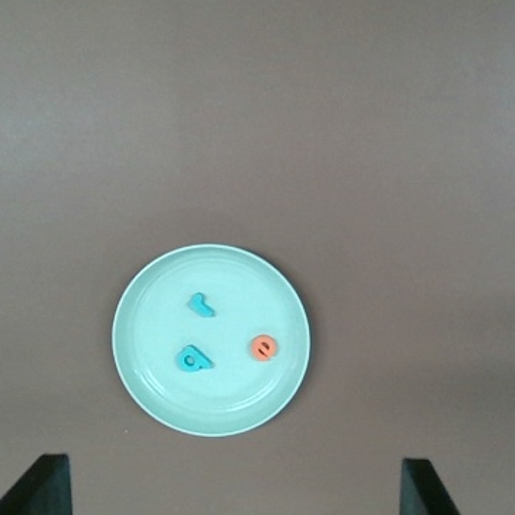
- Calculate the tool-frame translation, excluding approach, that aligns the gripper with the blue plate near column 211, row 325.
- 5.4 centimeters left, 5.0 centimeters down.
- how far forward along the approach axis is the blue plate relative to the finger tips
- Roughly 41.5 centimeters.
